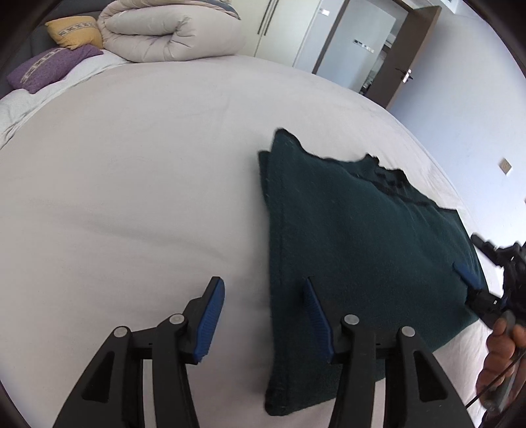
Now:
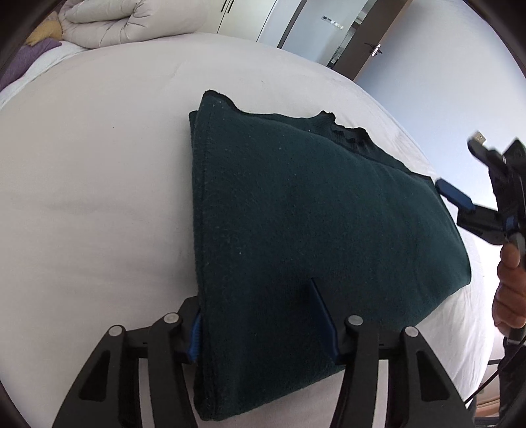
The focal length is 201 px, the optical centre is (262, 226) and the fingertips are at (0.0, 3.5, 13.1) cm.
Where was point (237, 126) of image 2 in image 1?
[304, 167]
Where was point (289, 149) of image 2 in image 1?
[343, 193]
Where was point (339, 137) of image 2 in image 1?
[381, 180]
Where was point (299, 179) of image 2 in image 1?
[352, 222]
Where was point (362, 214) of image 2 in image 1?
[400, 254]
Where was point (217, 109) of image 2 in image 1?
[288, 148]
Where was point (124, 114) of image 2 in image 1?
[189, 145]
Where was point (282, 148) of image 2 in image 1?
[338, 192]
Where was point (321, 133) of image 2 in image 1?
[367, 177]
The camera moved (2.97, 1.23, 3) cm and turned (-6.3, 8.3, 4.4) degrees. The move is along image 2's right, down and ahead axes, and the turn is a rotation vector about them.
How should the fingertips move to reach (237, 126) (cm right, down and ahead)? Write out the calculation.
In image 1: (304, 167)
Lens distortion: too large to triangulate
Depth ~ 15.9 cm
Right of the camera ~ -2.1 cm
Down from the camera ~ -8.6 cm
Offset = (right, down, depth) - fingertips = (-2.1, -8.6, 15.9) - (0.0, 3.5, 13.1) = (-2.1, -12.1, 2.8) cm
Between the fingers? no
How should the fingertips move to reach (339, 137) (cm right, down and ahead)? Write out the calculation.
In image 1: (381, 180)
Lens distortion: too large to triangulate
Depth ~ 25.7 cm
Right of the camera ~ 11.2 cm
Down from the camera ~ -12.8 cm
Offset = (right, down, depth) - fingertips = (11.2, -12.8, 25.7) - (0.0, 3.5, 13.1) = (11.2, -16.3, 12.6) cm
Between the fingers? no
